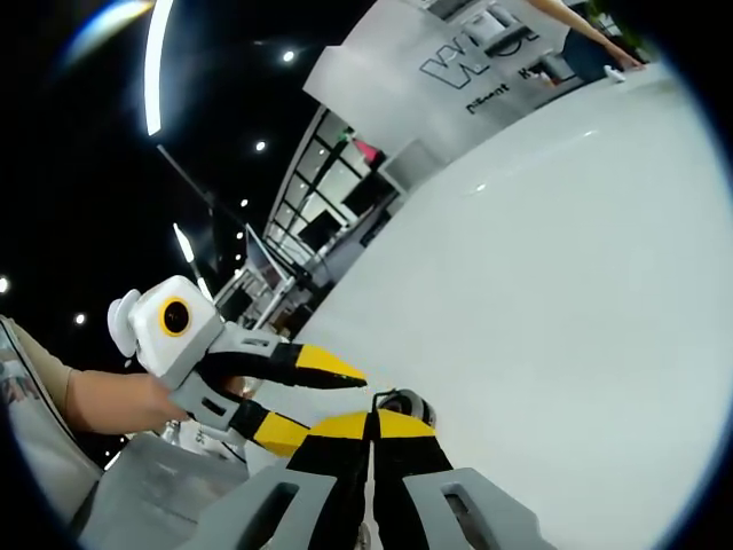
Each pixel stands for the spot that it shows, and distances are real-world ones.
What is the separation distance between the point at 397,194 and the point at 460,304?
2167mm

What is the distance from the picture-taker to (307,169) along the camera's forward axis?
11.921 feet

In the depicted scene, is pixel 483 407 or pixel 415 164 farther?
pixel 415 164

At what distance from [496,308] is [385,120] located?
2.47 meters

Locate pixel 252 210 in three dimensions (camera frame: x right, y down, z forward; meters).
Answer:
(-2.231, -1.555, 4.075)

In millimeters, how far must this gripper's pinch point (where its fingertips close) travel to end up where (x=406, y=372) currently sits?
73

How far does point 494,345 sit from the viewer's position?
0.468ft

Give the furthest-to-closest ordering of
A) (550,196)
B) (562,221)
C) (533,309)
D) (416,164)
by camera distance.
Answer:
(416,164) > (550,196) > (562,221) > (533,309)

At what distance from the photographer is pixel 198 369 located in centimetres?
14.0

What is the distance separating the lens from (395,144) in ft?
6.88

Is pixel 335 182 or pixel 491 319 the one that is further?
pixel 335 182

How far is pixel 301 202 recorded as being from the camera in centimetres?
421.0

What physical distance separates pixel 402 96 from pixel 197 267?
4.02 m

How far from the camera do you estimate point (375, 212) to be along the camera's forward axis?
2.17m

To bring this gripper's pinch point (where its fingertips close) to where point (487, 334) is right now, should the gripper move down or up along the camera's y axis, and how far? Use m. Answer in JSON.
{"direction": "up", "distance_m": 0.032}

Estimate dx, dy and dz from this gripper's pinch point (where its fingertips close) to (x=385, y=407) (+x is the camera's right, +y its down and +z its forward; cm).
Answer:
(0.6, 1.3, 1.8)

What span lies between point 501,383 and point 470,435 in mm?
35

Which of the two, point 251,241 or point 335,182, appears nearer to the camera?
point 251,241

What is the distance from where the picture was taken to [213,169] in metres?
2.52

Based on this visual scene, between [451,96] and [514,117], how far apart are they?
23.65 inches

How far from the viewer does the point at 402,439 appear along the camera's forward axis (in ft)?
0.25

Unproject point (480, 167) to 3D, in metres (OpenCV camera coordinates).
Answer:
(0.285, -0.317, 0.516)

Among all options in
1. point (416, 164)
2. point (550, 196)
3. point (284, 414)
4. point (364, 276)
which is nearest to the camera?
point (550, 196)

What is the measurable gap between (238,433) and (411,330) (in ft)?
0.59

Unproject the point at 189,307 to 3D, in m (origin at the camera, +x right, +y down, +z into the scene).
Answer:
(-0.128, 0.012, 0.139)

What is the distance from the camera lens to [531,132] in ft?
1.34

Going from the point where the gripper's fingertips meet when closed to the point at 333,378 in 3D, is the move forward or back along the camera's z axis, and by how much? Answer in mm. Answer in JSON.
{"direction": "forward", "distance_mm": 21}
